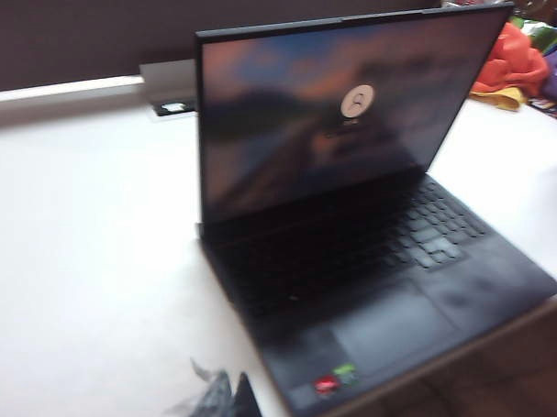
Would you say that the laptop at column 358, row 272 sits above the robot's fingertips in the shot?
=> Yes.
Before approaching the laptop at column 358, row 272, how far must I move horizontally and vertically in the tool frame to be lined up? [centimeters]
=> It's 10.5 centimeters to the right and 20.1 centimeters down.
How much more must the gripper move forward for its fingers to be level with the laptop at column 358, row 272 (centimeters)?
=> Approx. 32.1 centimeters.
